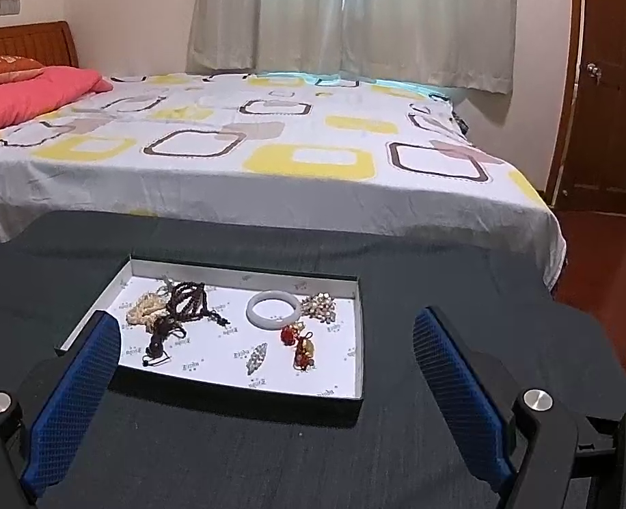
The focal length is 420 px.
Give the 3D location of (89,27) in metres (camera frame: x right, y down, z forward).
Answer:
(-1.315, -1.331, 1.959)

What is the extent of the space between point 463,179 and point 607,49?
1.875 m

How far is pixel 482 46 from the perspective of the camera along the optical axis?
1.794 meters

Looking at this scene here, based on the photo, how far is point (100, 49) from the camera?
2.029 m

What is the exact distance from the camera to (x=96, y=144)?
0.941m

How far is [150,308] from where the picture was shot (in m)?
0.513

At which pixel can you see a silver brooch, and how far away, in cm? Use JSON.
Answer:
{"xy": [257, 356], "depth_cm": 47.0}

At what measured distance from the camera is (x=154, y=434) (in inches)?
14.21

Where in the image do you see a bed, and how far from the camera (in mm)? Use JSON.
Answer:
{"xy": [234, 163], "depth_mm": 834}

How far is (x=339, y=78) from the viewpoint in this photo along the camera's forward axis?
6.460ft

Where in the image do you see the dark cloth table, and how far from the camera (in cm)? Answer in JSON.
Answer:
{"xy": [262, 498], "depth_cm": 31.7}

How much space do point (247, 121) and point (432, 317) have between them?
3.764ft

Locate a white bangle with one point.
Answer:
(274, 310)

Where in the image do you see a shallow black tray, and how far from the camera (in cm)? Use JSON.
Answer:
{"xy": [357, 341], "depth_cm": 48.4}

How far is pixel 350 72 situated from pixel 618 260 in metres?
1.701

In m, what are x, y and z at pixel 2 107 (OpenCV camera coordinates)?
(-1.086, -0.492, 1.106)

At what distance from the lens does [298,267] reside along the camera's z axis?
656 mm

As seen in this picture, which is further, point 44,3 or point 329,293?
point 44,3

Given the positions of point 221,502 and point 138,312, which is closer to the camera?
point 221,502

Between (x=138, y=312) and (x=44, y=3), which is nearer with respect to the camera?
(x=138, y=312)

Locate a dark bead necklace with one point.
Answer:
(187,301)

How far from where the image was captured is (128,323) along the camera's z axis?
0.492 meters

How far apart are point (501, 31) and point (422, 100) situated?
0.648 metres
